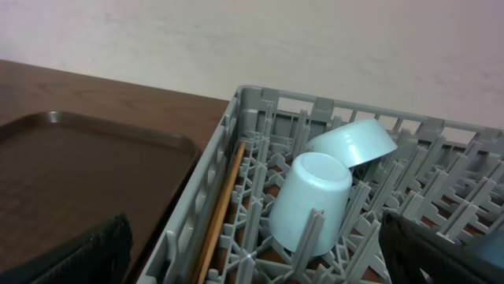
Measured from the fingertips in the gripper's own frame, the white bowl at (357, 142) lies 12.6 centimeters right, 5.5 centimeters down and 20.1 centimeters forward.
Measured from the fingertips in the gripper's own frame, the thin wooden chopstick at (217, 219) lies 3.6 centimeters left, 12.4 centimeters down and 14.7 centimeters forward.
